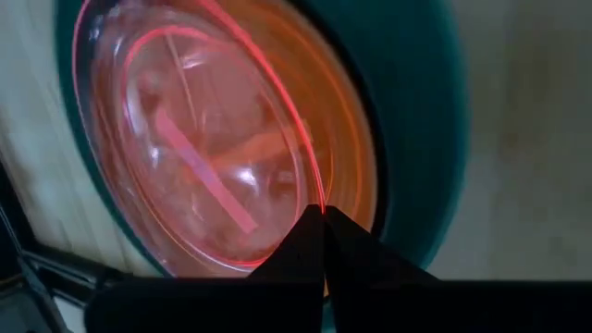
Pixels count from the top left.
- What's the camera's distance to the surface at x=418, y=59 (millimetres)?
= 132
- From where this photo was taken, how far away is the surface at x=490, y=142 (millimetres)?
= 136
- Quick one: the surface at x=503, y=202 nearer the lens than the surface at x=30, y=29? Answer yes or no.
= yes
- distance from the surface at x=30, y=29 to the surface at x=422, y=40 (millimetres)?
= 321
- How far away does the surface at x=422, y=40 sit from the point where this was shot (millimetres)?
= 129
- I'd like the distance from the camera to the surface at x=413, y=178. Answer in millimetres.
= 146
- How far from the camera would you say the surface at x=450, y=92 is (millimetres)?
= 133
